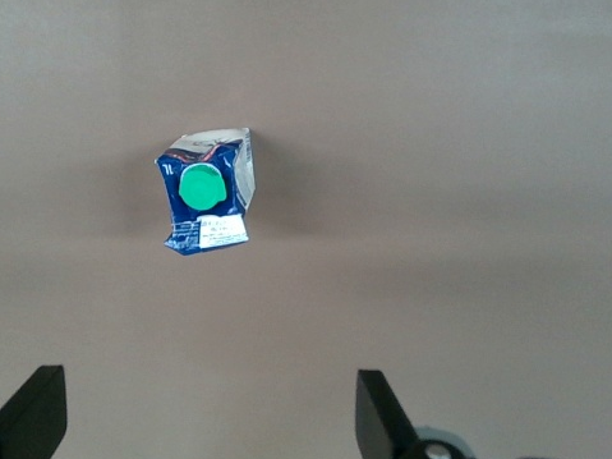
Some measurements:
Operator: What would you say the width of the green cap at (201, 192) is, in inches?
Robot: Roughly 1.3 in.
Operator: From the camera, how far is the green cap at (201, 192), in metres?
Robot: The camera is 0.358 m from the green cap at (201, 192).
